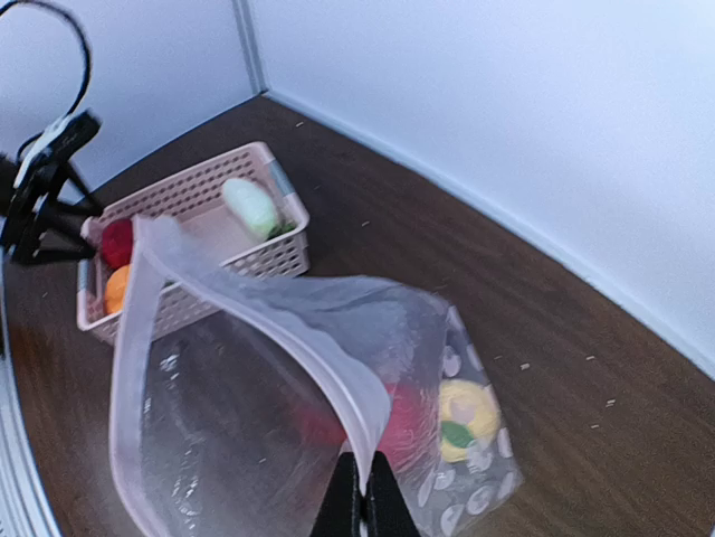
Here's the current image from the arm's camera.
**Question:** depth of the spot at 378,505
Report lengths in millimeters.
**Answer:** Approx. 67 millimetres

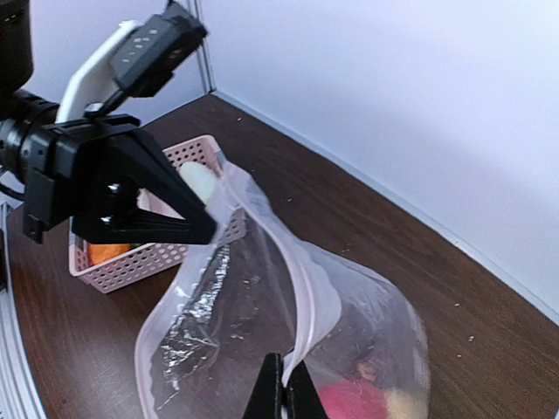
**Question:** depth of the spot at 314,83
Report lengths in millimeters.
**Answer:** Approx. 559 millimetres

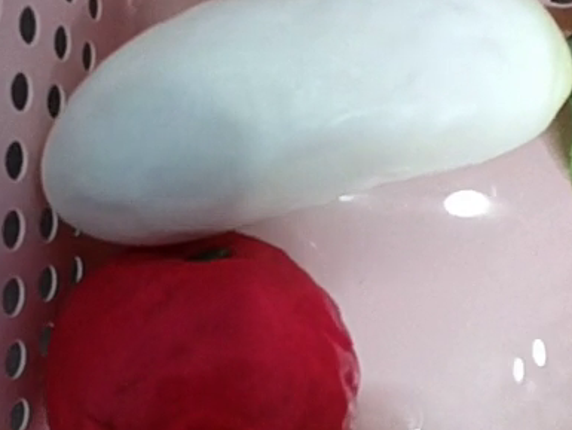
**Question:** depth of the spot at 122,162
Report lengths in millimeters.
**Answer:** Approx. 94 millimetres

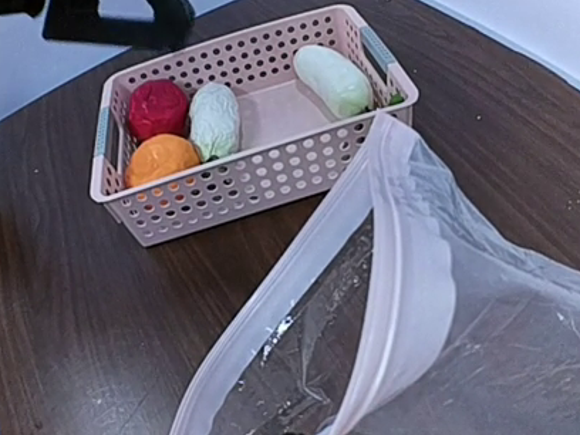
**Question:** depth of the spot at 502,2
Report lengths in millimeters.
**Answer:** Approx. 550 millimetres

